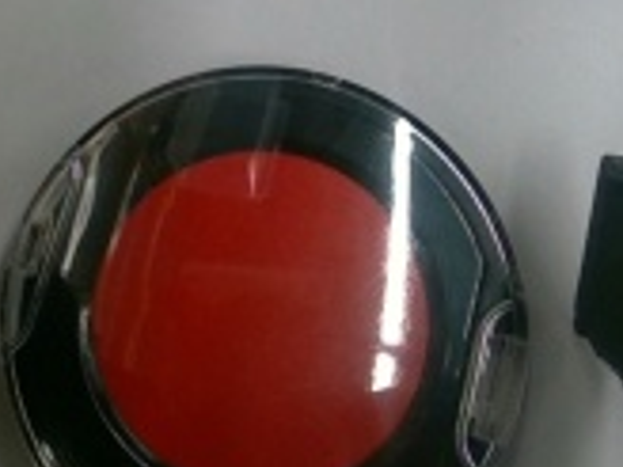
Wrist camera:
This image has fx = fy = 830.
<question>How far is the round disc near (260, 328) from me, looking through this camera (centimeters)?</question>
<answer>9.9</answer>
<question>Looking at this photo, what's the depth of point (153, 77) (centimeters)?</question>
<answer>11.0</answer>
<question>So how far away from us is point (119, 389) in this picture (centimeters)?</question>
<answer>9.6</answer>
